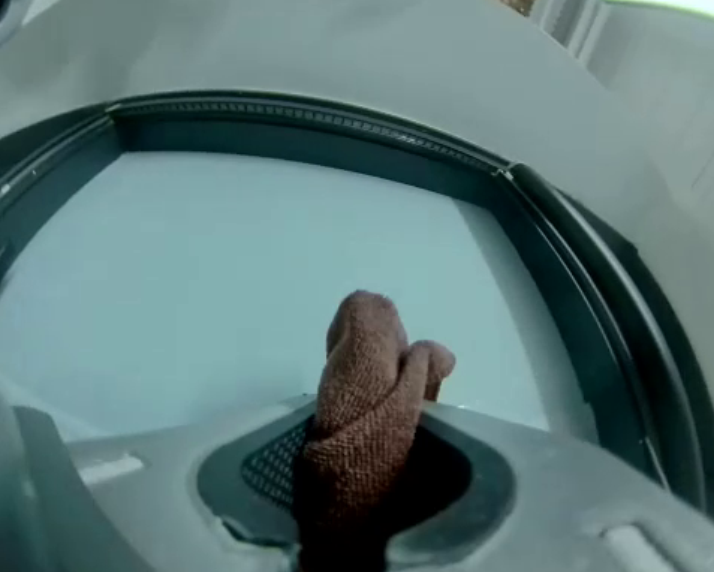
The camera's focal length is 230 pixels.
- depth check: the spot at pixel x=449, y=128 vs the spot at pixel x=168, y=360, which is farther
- The spot at pixel x=449, y=128.
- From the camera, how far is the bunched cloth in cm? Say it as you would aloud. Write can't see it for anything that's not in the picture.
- Eight centimetres.
